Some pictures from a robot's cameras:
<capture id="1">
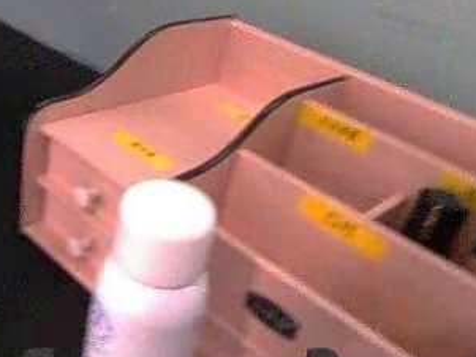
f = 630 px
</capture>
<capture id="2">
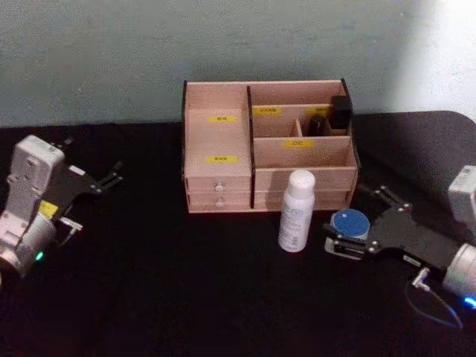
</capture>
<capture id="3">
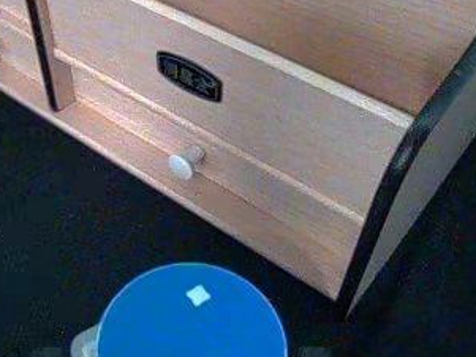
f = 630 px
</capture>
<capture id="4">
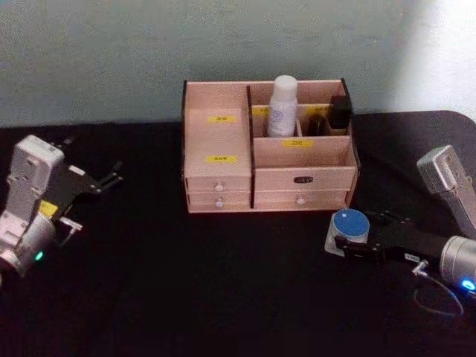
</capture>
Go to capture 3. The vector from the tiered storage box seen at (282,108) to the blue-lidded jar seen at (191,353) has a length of 86 mm.
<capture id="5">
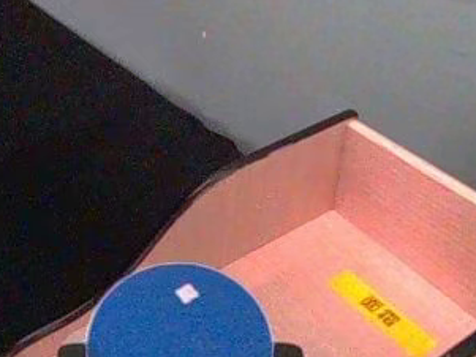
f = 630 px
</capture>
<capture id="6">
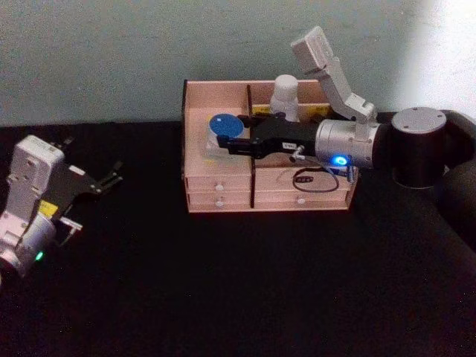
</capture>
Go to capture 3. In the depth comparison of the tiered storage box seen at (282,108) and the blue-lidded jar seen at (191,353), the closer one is the blue-lidded jar.
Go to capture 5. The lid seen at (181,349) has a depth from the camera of 153 mm.
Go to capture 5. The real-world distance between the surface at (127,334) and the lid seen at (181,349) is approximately 14 mm.
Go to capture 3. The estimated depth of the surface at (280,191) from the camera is 247 mm.
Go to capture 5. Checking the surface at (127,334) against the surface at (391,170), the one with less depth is the surface at (127,334).
